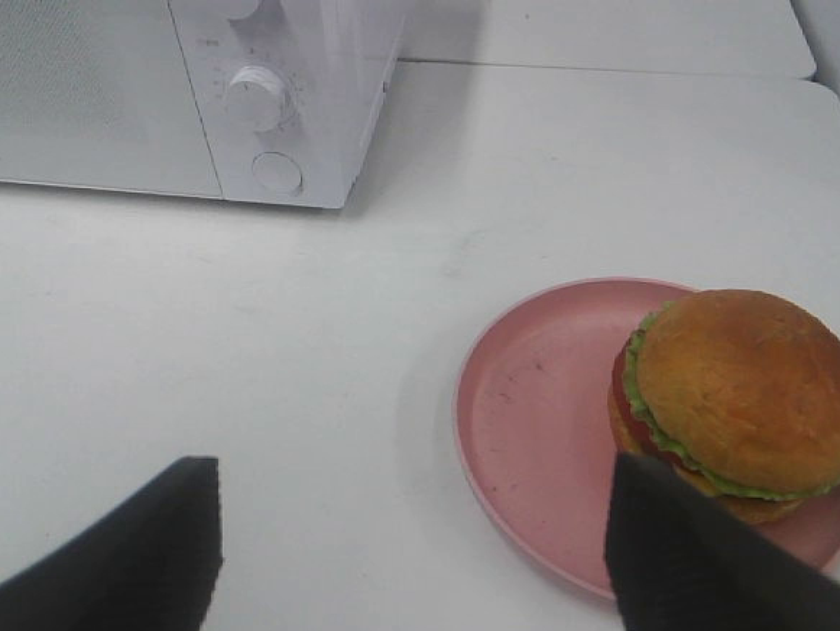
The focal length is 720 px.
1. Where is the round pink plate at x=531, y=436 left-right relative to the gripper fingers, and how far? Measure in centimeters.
7.1 centimeters right
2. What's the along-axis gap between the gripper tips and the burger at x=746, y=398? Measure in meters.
Approximately 0.181 meters
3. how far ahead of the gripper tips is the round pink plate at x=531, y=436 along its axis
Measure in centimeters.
Approximately 25.7 centimeters
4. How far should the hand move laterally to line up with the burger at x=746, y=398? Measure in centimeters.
14.9 centimeters right
